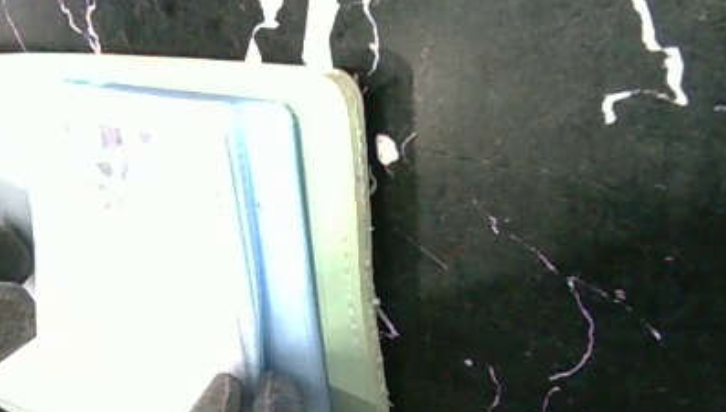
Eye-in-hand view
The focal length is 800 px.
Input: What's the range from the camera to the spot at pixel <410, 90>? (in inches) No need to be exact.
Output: About 5 in.
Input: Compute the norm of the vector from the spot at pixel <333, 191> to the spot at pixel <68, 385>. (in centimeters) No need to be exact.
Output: My estimate is 11 cm.
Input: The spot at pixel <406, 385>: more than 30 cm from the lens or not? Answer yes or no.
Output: no
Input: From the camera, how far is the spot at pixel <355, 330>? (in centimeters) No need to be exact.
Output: 13 cm from the camera.
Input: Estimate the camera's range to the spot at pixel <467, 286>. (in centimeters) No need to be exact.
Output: Looks like 13 cm.
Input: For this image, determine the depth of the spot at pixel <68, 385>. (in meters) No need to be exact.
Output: Somewhere near 0.19 m.
